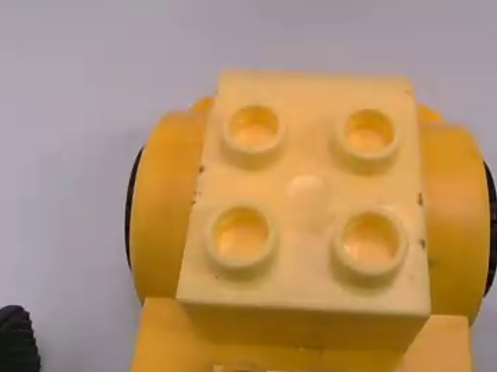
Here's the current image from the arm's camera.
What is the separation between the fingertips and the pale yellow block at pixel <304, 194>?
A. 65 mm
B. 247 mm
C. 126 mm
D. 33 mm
D.
